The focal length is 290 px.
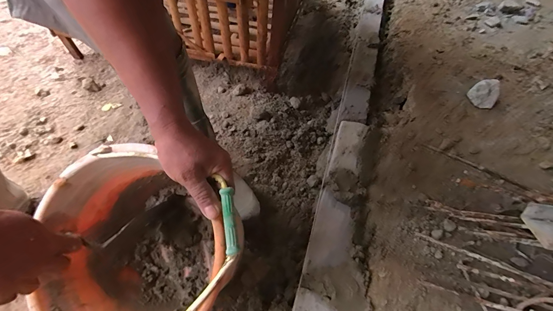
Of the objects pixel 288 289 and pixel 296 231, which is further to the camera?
pixel 296 231

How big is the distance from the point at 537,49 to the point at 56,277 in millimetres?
1423

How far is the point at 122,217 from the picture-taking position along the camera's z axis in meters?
0.55

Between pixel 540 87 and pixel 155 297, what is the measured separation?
46.91 inches

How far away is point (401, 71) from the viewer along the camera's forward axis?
38.35 inches

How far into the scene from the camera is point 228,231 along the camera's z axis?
0.34m

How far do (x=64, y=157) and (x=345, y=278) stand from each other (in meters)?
0.72

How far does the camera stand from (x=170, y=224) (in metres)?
0.56

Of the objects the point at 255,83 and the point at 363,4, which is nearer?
the point at 255,83

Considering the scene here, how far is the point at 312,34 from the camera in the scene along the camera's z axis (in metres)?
1.24

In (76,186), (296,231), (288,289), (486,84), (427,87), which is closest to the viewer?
(76,186)

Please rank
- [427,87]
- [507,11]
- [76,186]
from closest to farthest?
[76,186] < [427,87] < [507,11]

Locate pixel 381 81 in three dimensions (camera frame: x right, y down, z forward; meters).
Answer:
(0.373, -0.263, 1.028)

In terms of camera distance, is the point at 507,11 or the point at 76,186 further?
the point at 507,11

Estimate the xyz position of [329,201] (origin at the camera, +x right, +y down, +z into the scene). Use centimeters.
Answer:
(11.8, 10.2, 64.2)

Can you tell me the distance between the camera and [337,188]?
0.65m

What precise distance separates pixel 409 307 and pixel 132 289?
497 mm

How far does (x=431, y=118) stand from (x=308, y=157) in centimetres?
38.0

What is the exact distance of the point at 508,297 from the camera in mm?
512

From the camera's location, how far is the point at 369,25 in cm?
114.9

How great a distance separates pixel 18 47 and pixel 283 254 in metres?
1.14

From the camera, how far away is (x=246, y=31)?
0.78 m

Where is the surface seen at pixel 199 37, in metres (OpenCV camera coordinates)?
(-0.212, -0.324, 0.802)
